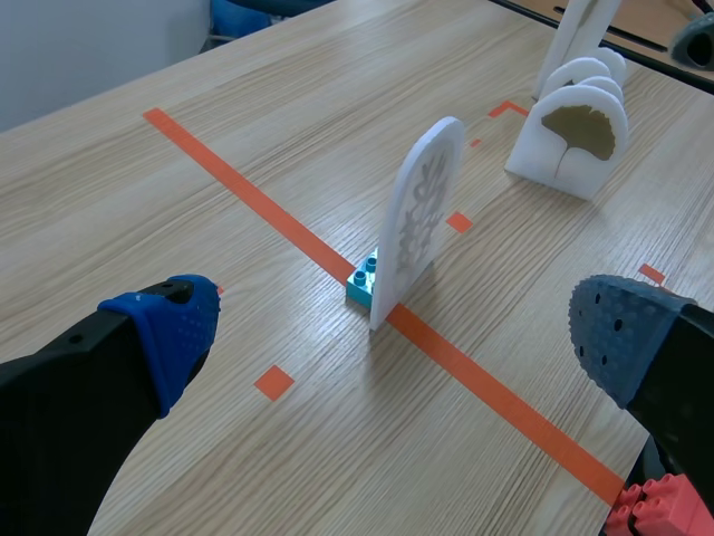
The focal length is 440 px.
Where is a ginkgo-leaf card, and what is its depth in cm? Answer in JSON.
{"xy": [575, 127], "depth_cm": 39.0}
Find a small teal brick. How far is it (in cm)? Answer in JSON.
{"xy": [363, 283], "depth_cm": 33.5}
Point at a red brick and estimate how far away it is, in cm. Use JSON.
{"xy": [658, 508], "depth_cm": 23.5}
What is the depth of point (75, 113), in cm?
45.9
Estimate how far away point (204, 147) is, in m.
0.440
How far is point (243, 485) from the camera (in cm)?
26.7
